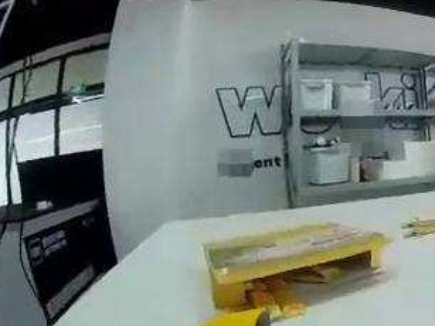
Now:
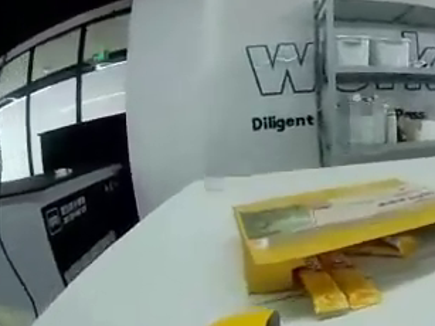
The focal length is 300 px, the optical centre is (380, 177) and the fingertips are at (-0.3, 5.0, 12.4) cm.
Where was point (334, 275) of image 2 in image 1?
[275, 295]
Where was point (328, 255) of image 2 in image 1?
[272, 280]
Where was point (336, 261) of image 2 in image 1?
[277, 285]
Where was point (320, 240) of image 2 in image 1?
[264, 269]
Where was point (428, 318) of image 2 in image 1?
out of view
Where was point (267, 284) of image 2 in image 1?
[227, 300]
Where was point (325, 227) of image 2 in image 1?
[271, 259]
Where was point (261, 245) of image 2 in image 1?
[222, 272]
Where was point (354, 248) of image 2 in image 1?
[291, 275]
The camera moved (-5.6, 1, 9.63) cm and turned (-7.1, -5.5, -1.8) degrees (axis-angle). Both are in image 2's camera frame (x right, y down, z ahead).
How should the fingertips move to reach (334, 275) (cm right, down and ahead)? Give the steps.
In image 1: (275, 295)
Lens distortion: too large to triangulate
Estimated depth ~ 24.7 cm
Right of the camera ~ -4.0 cm
Down from the camera ~ 8.4 cm
From the fingertips = (right, down, depth) - fingertips = (-4.0, 8.4, 24.7) - (-0.3, 5.0, 12.4) = (-3.7, 3.4, 12.3) cm
Is that point where the fingertips would close? no
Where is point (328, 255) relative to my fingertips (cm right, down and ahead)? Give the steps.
In image 1: (272, 280)
Lens distortion: too large to triangulate
Estimated depth ~ 27.8 cm
Right of the camera ~ -5.0 cm
Down from the camera ~ 7.5 cm
From the fingertips = (right, down, depth) - fingertips = (-5.0, 7.5, 27.8) - (-0.3, 5.0, 12.4) = (-4.7, 2.5, 15.4) cm
Is that point where the fingertips would close? no
